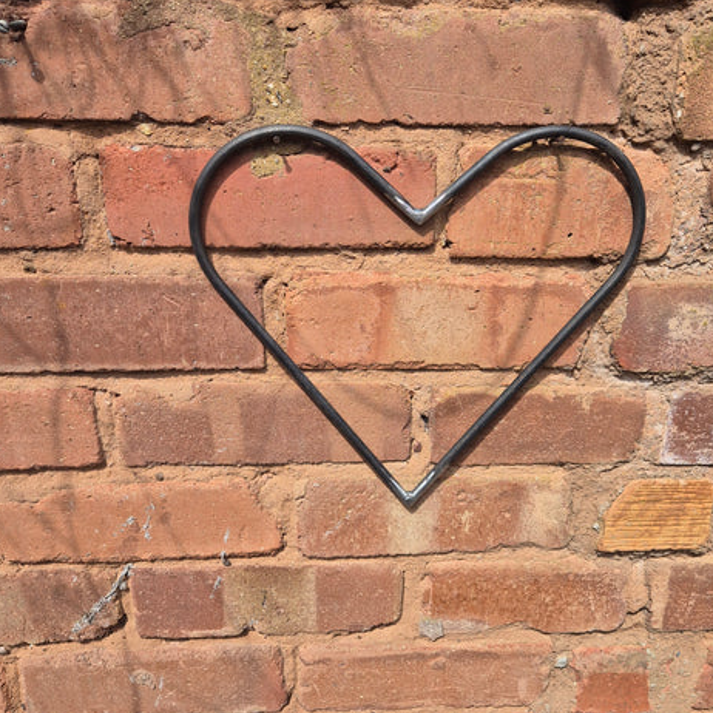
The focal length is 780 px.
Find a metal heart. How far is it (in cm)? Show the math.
Location: (417, 219)
Edge pixels: (195, 253), (627, 272)
Size in the image = sqrt((627 - 195)^2 + (272 - 253)^2) = 432 px
Physical size ≈ 29.3 cm
Depth = focal length * physical size / size in the image = 780 * 29.3 / 432 = 52.9 cm
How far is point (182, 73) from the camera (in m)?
0.509
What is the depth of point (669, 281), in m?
0.569
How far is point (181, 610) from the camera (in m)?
0.609
